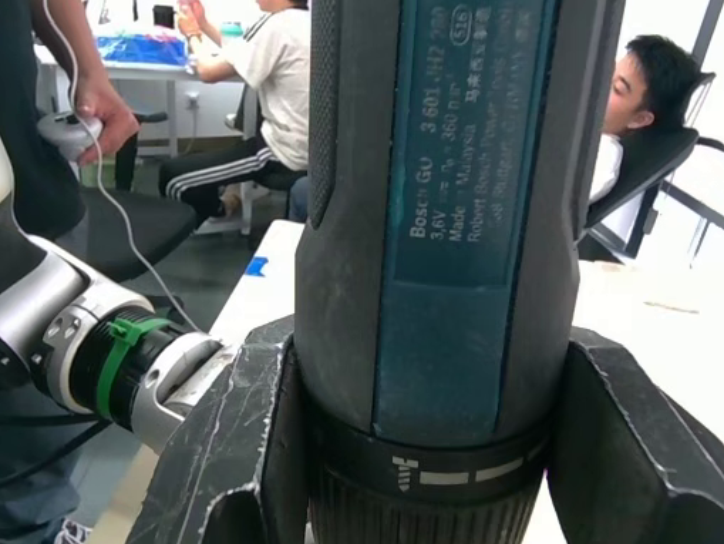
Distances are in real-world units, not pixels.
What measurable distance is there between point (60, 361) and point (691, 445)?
28.6cm

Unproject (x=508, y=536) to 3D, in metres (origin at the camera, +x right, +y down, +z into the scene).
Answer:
(0.022, 0.039, 0.081)

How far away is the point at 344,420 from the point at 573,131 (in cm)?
4.4

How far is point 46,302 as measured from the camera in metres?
0.284

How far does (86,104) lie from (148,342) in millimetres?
600

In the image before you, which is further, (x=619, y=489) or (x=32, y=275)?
(x=32, y=275)

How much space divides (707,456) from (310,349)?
0.154 ft

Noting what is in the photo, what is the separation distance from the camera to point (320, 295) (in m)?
0.069

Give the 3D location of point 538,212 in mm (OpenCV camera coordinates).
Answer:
(19, -6, 61)

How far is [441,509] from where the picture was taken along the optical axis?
0.241 feet

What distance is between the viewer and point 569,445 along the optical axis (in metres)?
0.075

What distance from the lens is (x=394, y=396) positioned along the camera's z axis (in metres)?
0.067

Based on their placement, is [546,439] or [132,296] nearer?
[546,439]

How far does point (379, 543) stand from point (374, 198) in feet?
0.162

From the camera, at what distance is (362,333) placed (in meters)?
0.066

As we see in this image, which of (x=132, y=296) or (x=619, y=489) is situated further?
(x=132, y=296)

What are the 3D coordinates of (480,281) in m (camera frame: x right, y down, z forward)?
(0.013, 0.001, 0.062)

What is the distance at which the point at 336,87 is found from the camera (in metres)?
0.062

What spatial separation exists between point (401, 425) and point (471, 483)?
1.3cm

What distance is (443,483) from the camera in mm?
72

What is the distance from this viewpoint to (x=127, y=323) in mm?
284
